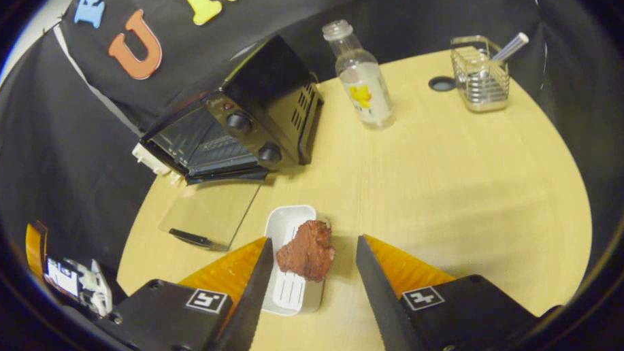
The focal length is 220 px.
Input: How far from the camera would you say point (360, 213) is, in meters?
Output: approximately 0.272m
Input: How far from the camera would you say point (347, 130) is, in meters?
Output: approximately 0.377m
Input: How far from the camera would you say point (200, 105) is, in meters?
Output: approximately 0.262m
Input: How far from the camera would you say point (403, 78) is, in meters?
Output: approximately 0.397m
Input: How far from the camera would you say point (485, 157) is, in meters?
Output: approximately 0.220m
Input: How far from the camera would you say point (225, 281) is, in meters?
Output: approximately 0.093m
